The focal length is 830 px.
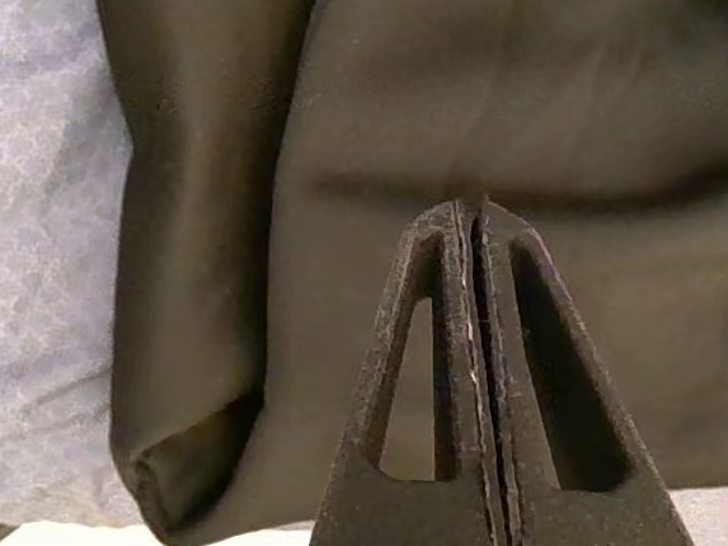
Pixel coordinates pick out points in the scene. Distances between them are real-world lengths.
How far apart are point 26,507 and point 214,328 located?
121 mm

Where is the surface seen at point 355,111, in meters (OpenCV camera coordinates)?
(-0.002, -0.051, 0.257)

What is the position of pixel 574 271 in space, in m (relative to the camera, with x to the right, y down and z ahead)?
(0.073, -0.001, 0.283)

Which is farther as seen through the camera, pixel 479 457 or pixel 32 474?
pixel 32 474

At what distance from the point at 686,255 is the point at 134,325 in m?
0.200

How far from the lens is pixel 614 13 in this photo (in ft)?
0.993

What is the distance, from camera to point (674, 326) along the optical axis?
330mm

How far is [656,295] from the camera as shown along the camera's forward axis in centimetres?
31.4

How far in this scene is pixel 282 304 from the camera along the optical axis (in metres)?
0.246

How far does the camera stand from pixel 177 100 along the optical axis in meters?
0.228

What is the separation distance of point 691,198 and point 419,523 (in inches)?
10.49

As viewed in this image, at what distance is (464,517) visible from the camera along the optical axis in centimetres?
8.0

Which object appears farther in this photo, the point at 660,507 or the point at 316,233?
the point at 316,233

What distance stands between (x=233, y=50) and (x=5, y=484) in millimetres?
171

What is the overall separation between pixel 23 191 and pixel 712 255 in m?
0.246

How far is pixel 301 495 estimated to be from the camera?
0.866 feet

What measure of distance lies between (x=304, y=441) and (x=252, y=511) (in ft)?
0.090

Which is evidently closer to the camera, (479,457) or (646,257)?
(479,457)

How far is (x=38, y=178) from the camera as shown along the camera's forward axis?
0.252 metres

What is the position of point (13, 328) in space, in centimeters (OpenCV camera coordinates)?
(-10.9, 1.7, 26.3)

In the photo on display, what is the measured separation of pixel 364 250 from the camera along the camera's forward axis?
0.846 ft
